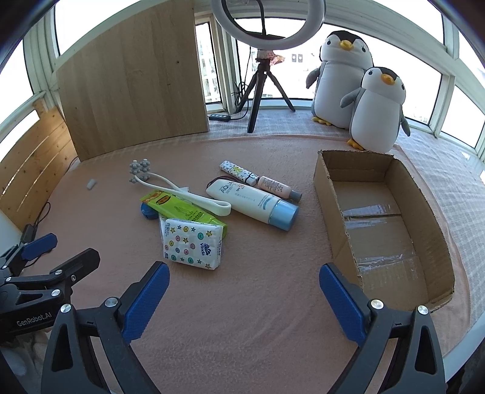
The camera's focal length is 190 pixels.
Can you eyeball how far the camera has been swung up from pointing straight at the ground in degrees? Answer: Around 42 degrees
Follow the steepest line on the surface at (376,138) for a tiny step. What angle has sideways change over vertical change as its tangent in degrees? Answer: Around 1 degree
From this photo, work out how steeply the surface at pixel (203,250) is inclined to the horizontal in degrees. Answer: Around 41 degrees
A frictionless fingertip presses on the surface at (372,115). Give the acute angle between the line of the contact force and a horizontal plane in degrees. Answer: Around 10 degrees
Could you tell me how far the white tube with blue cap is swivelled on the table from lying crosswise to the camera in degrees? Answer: Around 32 degrees
